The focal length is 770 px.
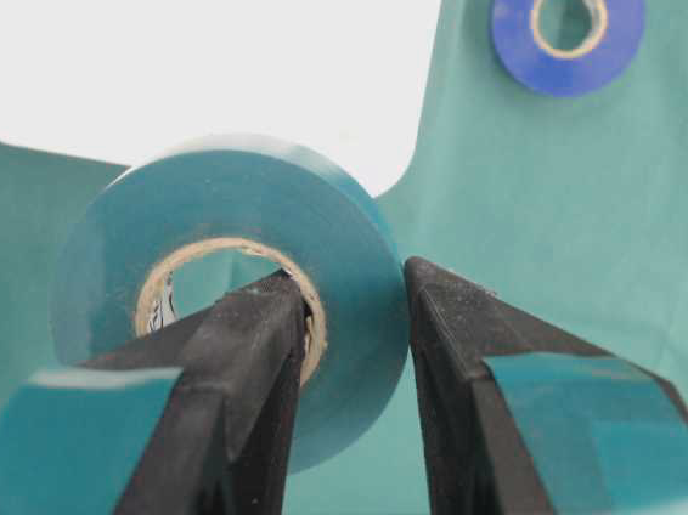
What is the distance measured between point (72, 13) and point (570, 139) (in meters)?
0.270

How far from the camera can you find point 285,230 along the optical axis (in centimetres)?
14.2

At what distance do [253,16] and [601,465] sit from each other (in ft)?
1.195

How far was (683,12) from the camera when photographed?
39.3cm

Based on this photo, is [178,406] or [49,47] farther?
[49,47]

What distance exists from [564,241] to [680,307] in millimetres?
75

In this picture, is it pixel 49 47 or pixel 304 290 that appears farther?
pixel 49 47

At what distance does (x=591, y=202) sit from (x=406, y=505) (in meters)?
0.204

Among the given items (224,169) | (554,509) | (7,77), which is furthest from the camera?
(7,77)

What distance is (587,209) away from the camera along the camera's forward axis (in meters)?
0.416

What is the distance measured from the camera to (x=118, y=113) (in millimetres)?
411

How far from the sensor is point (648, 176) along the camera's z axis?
1.349ft

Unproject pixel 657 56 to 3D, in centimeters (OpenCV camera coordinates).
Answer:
(16.2, -10.4, 39.8)

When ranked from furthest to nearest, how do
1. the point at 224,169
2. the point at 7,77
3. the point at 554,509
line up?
the point at 7,77 → the point at 224,169 → the point at 554,509

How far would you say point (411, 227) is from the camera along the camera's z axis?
421mm

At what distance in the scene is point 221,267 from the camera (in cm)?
42.3

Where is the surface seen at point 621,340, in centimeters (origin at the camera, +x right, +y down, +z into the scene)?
(15.5, 4.6, 43.0)

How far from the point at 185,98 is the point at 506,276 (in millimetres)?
198

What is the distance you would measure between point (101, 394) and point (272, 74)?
0.339 metres

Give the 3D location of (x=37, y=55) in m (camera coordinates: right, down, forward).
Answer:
(-0.160, -0.106, 0.403)

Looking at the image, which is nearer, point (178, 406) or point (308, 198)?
point (178, 406)

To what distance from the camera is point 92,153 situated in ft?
1.307

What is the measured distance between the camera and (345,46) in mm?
401
